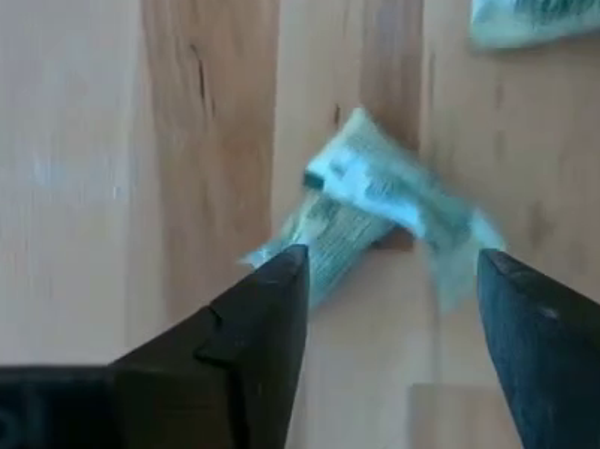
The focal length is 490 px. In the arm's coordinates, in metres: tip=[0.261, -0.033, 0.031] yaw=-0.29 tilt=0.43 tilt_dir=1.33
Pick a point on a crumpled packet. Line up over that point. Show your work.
Crumpled packet: pixel (376, 201)
Going straight down, the gripper lands at: (393, 263)
Offset right in the picture ~ -0.004 m
Offset up in the picture ~ 0.018 m
Picture right, in the arm's axes = (cos(yaw), sin(yaw)) = (cos(-0.29), sin(-0.29)) = (0.958, -0.286)
Picture up, in the arm's axes = (-sin(yaw), cos(yaw)) = (0.286, 0.958)
Move = offset right * picture right + offset up * picture up = -0.004 * (0.958, -0.286) + 0.018 * (0.286, 0.958) = (0.001, 0.018) m
Target = tip + move = (0.261, -0.033) + (0.001, 0.018) = (0.262, -0.015) m
Length of the move = sqrt(0.001**2 + 0.018**2) = 0.018 m
Lined up to begin with (within 0.02 m)? 0.018 < 0.02, so yes
